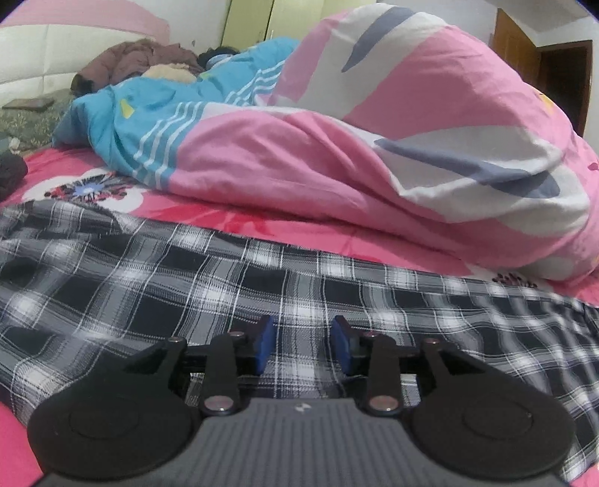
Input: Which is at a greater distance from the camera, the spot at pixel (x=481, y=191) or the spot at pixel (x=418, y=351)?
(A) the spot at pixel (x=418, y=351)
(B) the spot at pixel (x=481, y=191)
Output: B
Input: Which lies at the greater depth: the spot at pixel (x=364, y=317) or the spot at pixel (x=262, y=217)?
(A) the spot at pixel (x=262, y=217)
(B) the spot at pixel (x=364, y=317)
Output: A
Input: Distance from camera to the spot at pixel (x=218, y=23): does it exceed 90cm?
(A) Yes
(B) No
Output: A
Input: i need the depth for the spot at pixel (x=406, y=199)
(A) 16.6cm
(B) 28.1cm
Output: B
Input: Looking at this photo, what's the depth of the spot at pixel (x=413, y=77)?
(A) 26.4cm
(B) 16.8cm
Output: A
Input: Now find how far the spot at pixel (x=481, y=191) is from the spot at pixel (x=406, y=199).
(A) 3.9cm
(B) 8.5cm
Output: B
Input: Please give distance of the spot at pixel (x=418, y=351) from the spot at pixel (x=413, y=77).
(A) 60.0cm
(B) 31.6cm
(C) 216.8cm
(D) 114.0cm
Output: B
